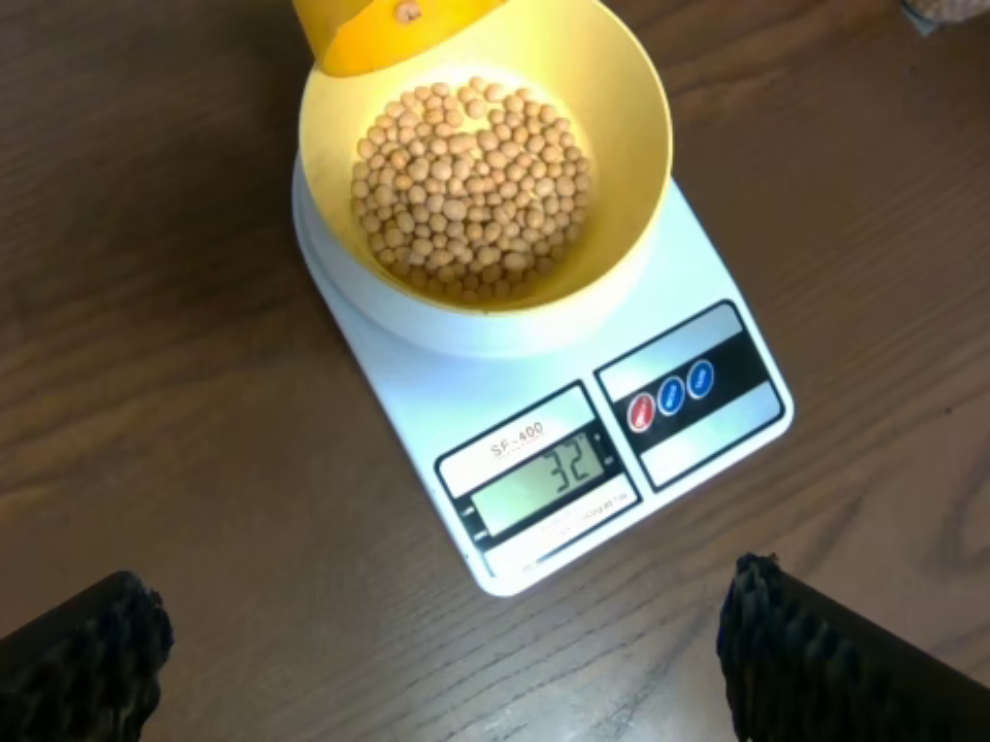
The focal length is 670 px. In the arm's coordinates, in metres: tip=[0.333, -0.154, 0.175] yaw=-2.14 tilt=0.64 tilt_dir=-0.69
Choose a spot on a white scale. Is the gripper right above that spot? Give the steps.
White scale: pixel (559, 440)
Spot straight below the gripper: (402, 535)
Gap right in the picture ≈ 0.060 m
Gap up in the picture ≈ 0.038 m
Picture right, in the arm's axes = (cos(yaw), sin(yaw)) = (cos(-2.14), sin(-2.14)) = (-0.539, -0.842)
Picture up, in the arm's axes = (-sin(yaw), cos(yaw)) = (0.842, -0.539)
Move = gap right × picture right + gap up × picture up = 0.060 × (-0.539, -0.842) + 0.038 × (0.842, -0.539) = (0.000, -0.071) m
New position = tip + move = (0.333, -0.154) + (0.000, -0.071) = (0.333, -0.225) m
Distance to move = √(0.000² + (-0.071)²) = 0.071 m
Lined up (within 0.02 m)? 0.071 ≥ 0.02, so no
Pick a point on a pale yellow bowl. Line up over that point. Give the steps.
Pale yellow bowl: pixel (555, 48)
Spot straight below the gripper: (402, 535)
Gap right in the picture ≈ 0.050 m
Gap up in the picture ≈ 0.173 m
Picture right, in the arm's axes = (cos(yaw), sin(yaw)) = (cos(-2.14), sin(-2.14)) = (-0.539, -0.842)
Picture up, in the arm's axes = (-sin(yaw), cos(yaw)) = (0.842, -0.539)
Move = gap right × picture right + gap up × picture up = 0.050 × (-0.539, -0.842) + 0.173 × (0.842, -0.539) = (0.119, -0.135) m
New position = tip + move = (0.333, -0.154) + (0.119, -0.135) = (0.452, -0.289) m
Distance to move = √(0.119² + (-0.135)²) = 0.180 m
Already lined up (within 0.02 m)? 0.180 ≥ 0.02, so no
